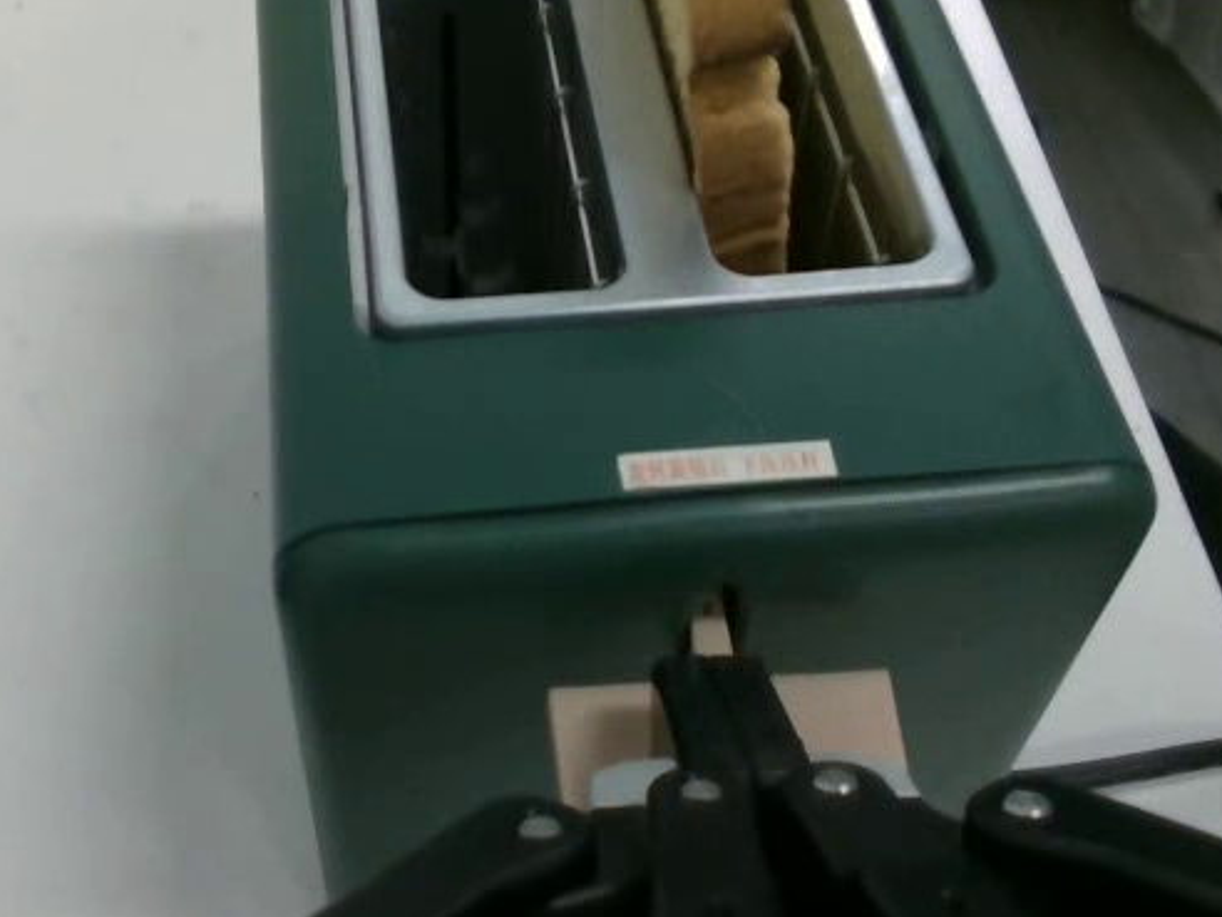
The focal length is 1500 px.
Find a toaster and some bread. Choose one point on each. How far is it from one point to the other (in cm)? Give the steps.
Toaster: at (560, 436), depth ≈ 21.4 cm
Bread: at (726, 26), depth ≈ 22.6 cm
Gap in the image plane ≈ 6.7 cm
Depth gap = 22.6 − 21.4 = 1.2 cm
Straight-line distance = √(gap in the image plane² + depth gap²) = √(6.7² + 1.2²) = 6.8 cm
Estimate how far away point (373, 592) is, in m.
0.21
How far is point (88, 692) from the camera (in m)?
0.38
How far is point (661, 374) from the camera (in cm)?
22.0
